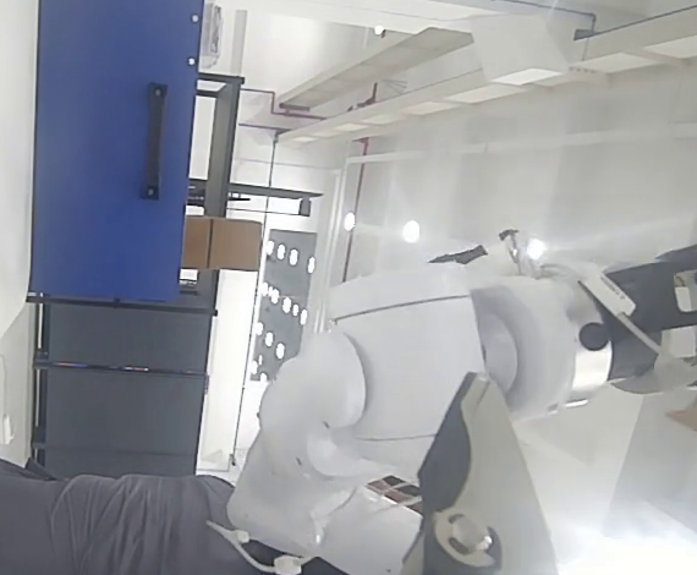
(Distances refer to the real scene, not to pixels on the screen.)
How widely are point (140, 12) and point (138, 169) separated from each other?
0.591ft

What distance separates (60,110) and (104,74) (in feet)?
0.23

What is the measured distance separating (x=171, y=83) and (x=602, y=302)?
0.56 meters

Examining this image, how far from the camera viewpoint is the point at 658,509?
5.32m

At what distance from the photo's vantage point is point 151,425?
338.3 centimetres

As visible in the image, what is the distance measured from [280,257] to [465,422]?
7.06 m

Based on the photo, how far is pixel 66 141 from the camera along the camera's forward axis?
648 mm

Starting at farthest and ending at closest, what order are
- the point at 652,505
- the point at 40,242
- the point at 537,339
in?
the point at 652,505, the point at 40,242, the point at 537,339

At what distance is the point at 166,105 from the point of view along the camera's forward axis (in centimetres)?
71.6

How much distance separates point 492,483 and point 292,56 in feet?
25.64

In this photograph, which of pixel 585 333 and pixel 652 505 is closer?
pixel 585 333

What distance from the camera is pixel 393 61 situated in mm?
7139

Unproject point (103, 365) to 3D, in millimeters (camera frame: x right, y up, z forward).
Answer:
(-1451, -457, 3333)

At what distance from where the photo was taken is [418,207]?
7664mm

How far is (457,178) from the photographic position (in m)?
7.24

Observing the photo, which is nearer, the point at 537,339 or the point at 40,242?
the point at 537,339

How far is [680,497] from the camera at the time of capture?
533.1 centimetres

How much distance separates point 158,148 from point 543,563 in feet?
2.30

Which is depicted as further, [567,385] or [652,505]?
[652,505]

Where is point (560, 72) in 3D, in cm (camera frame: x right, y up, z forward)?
(180.6, 187.7, 607.0)

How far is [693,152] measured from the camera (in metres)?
5.48

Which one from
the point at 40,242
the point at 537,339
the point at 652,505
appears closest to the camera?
the point at 537,339

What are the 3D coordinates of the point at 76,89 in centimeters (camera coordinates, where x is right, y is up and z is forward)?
(-30.8, 23.6, 64.8)
